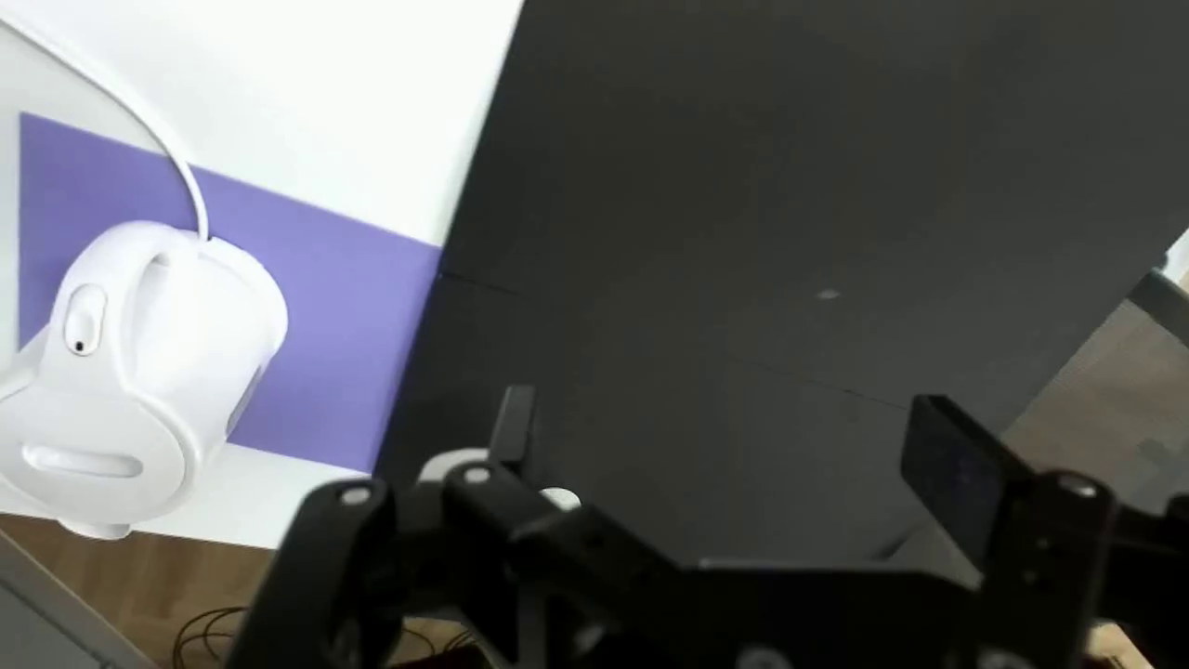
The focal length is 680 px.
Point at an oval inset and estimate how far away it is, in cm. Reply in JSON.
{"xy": [83, 320], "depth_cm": 36.6}
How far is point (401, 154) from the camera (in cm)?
50.8
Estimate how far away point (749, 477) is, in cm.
72.9
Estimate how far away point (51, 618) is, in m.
1.81
